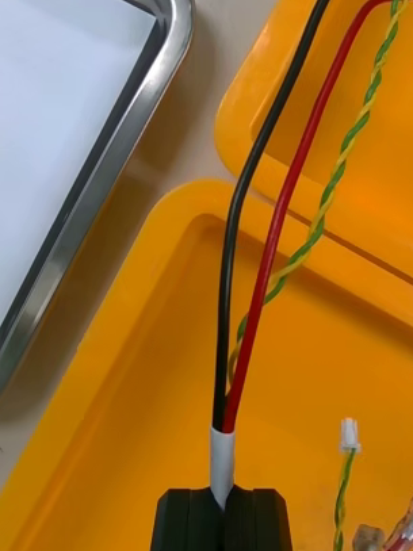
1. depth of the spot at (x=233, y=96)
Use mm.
213 millimetres
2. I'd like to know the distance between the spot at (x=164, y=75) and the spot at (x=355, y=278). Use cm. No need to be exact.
13 centimetres
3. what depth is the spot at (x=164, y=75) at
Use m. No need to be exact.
0.25 metres
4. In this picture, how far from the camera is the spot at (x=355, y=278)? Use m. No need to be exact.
0.22 metres
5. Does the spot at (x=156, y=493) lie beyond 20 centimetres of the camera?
yes
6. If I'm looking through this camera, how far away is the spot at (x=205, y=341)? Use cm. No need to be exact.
29 centimetres
